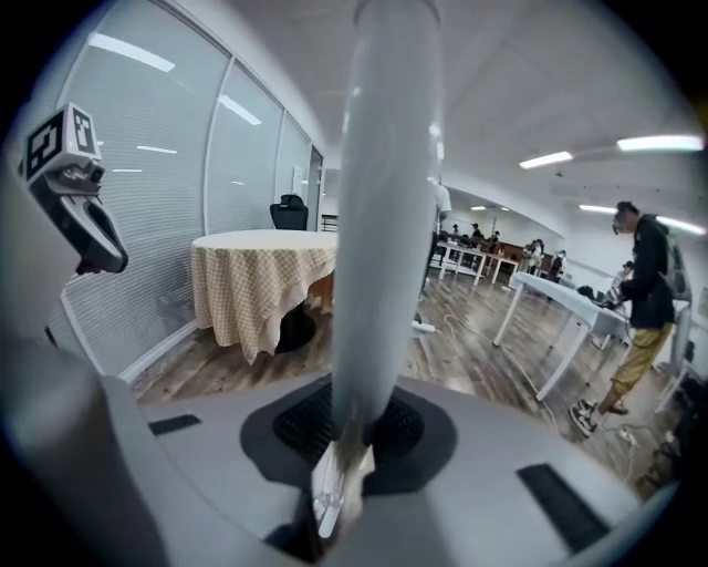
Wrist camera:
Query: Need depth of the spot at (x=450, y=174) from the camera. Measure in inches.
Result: Around 126.7 inches
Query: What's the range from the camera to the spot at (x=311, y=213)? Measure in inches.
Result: Around 134.1 inches
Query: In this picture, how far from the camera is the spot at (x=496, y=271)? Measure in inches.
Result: Around 144.4 inches
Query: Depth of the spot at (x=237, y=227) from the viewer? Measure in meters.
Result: Around 1.414 meters
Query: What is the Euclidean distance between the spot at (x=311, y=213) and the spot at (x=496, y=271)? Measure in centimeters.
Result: Around 485.7 centimeters
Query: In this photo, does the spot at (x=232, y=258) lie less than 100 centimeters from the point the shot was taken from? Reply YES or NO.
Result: YES
